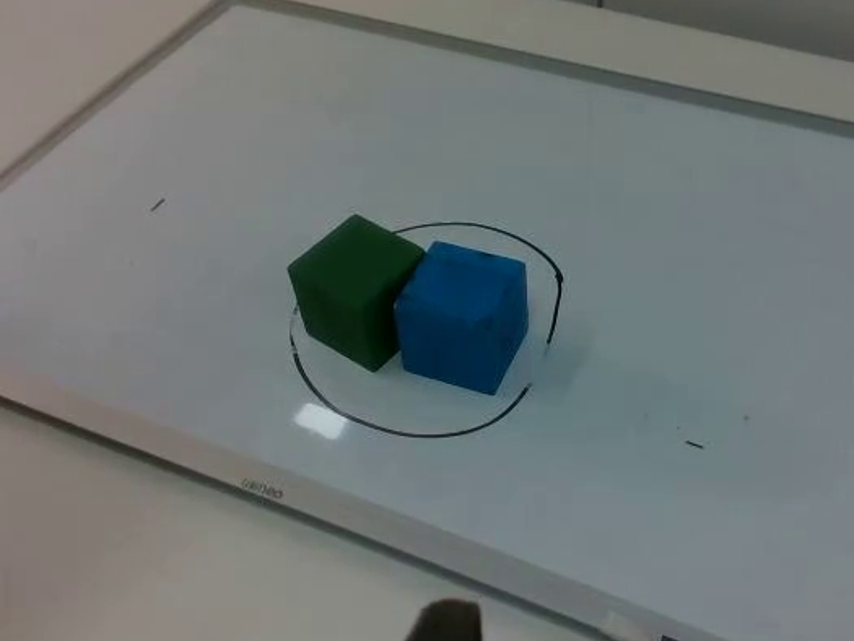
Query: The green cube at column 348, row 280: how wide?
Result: 5.4 cm
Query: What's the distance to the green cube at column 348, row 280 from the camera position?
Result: 47.7 cm
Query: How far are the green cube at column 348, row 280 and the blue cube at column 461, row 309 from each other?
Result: 6.2 cm
